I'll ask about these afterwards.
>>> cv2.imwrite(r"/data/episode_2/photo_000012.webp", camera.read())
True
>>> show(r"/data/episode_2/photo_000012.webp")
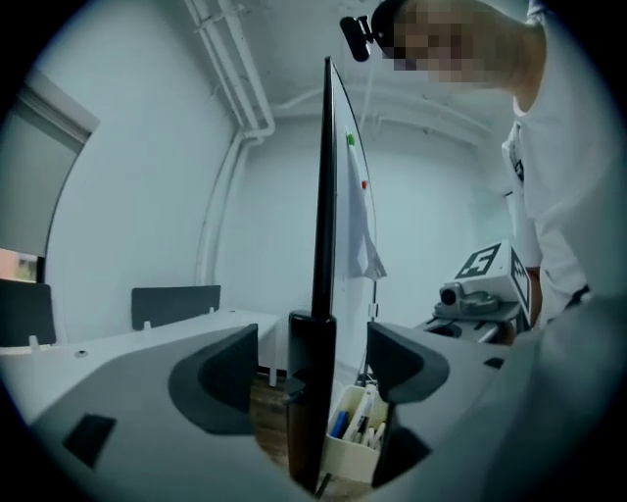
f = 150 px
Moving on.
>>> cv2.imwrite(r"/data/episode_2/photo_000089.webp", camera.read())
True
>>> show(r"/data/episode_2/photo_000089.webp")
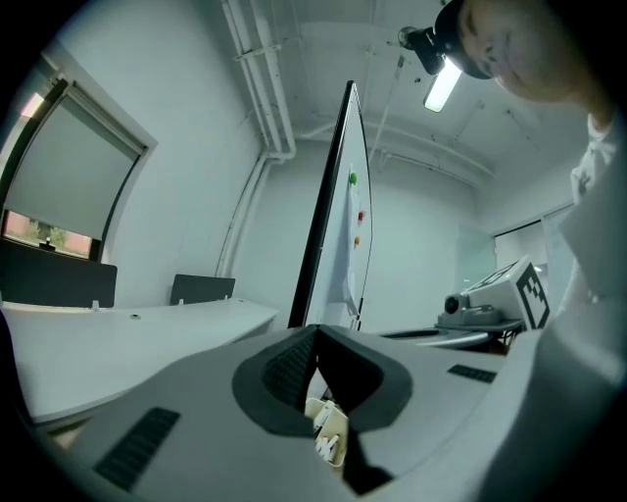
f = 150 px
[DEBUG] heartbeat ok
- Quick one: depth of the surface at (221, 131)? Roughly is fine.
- About 1.0 metres
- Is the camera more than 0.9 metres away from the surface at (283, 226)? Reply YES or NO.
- YES
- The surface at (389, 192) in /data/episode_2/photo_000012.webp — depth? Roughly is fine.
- About 1.5 metres
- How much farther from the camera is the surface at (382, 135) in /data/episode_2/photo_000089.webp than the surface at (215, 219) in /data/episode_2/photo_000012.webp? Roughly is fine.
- 0.4 metres
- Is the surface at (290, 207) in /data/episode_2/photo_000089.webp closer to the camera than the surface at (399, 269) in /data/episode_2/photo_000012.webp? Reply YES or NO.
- NO
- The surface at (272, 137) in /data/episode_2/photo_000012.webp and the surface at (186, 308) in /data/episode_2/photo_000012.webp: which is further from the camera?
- The surface at (272, 137) in /data/episode_2/photo_000012.webp
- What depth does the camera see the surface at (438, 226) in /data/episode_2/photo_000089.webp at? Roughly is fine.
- About 1.7 metres
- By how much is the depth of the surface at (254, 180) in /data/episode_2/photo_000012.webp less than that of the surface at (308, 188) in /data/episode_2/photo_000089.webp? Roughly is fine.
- 0.4 metres
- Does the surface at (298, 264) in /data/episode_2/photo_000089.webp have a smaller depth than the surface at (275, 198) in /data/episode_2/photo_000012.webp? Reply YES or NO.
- NO
